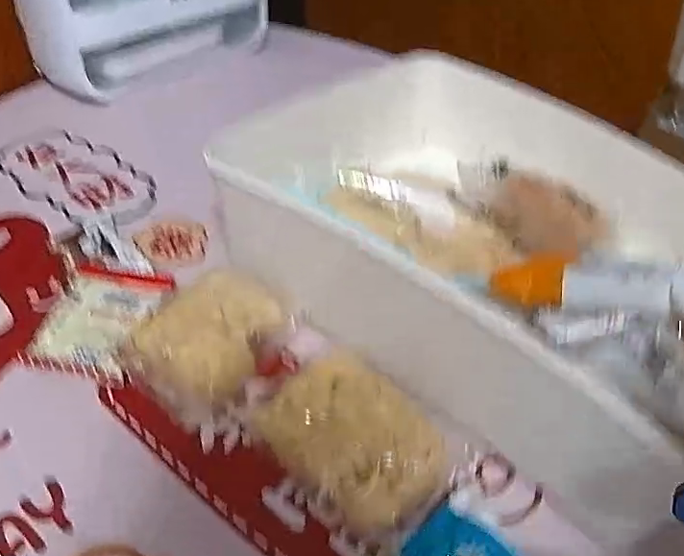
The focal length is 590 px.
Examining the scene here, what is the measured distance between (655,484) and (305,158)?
0.970 ft

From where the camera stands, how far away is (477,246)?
0.368 metres

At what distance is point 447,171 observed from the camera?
49.1 cm

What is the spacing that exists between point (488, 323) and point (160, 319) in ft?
0.558

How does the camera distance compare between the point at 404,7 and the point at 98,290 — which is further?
the point at 404,7

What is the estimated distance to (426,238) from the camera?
0.363 metres

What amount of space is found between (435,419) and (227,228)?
0.164 meters

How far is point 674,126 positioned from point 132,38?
1594 millimetres

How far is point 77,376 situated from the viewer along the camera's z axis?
0.309m

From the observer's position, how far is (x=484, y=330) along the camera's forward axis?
0.245 meters

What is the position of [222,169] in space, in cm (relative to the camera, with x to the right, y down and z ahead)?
(-6.3, -6.1, 31.6)

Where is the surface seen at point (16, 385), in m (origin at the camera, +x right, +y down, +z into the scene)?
(-0.187, 0.057, 0.301)

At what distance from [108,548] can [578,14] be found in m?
1.896

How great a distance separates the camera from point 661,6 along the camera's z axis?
1422mm

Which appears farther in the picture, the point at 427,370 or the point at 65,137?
the point at 65,137

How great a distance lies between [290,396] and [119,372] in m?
0.099

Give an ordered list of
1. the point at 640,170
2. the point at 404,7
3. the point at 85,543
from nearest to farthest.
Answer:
1. the point at 85,543
2. the point at 640,170
3. the point at 404,7

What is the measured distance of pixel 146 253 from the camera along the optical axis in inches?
15.55

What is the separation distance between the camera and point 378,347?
1.020ft

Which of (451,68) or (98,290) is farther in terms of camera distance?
(451,68)

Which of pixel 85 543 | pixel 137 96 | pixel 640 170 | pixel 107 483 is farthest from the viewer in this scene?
pixel 137 96

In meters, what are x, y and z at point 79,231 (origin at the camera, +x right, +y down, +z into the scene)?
(-0.180, -0.038, 0.386)

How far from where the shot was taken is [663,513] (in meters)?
0.215
